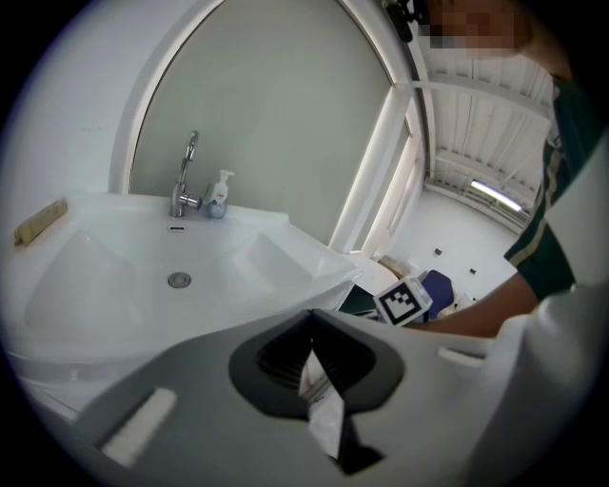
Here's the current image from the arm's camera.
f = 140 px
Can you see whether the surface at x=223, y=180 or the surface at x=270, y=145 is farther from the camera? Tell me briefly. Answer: Farther: the surface at x=270, y=145
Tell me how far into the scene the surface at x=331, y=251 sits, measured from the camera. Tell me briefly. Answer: 576 mm, roughly.
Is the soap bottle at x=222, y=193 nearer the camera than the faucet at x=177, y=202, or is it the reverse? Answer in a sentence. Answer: It's the faucet.
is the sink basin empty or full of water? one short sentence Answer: The sink basin is empty.
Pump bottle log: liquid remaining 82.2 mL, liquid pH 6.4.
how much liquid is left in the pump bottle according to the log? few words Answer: 82.2 mL remaining
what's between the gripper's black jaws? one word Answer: Packet
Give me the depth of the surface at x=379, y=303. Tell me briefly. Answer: 214 mm or so.
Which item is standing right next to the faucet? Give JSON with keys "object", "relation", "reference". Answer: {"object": "pump bottle", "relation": "next to", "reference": "faucet"}
